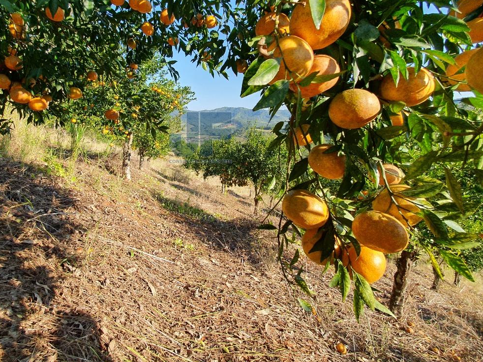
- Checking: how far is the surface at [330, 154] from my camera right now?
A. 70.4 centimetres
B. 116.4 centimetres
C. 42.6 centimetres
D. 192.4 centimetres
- C
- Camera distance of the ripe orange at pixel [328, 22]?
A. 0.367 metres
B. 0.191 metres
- A
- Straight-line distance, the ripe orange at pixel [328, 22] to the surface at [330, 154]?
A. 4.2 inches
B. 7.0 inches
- B
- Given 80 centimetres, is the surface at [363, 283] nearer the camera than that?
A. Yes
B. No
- A
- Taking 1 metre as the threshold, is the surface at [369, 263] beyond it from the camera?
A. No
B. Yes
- A
